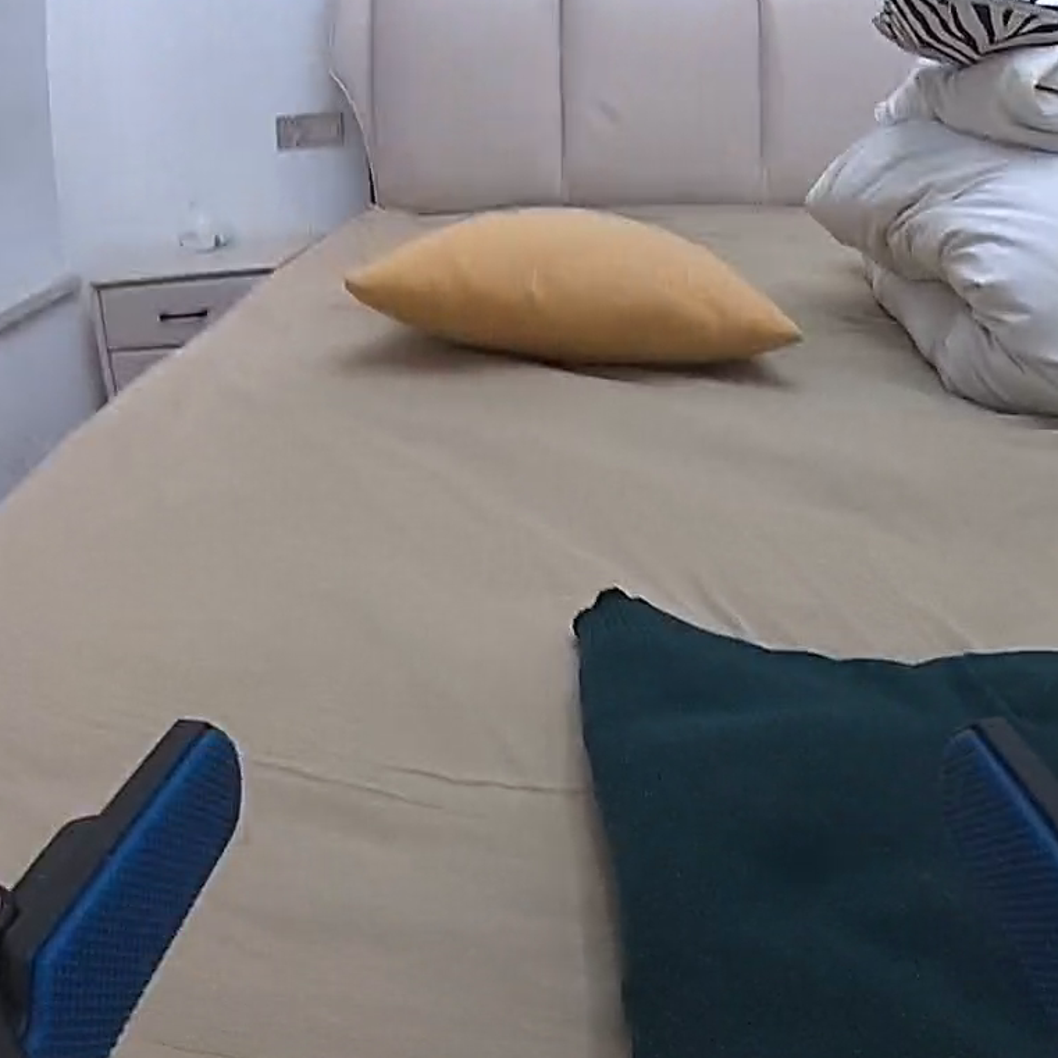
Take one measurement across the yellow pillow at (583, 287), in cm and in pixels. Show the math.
Actual span ≈ 39.3 cm
Edges: (345, 284), (762, 290)
Span in the image = √((762 − 345)² + (290 − 284)²) = 417 px
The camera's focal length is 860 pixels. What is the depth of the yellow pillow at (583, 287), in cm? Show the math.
Depth = focal length × actual span ÷ span in the image = 860 × 39.3 ÷ 417 = 81.1 cm
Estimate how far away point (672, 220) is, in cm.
164.3
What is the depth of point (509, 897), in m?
0.28
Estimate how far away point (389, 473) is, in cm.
59.3
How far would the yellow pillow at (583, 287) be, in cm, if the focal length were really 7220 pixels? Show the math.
Depth = focal length × actual span ÷ span in the image = 7220 × 39.3 ÷ 417 = 680.4 cm
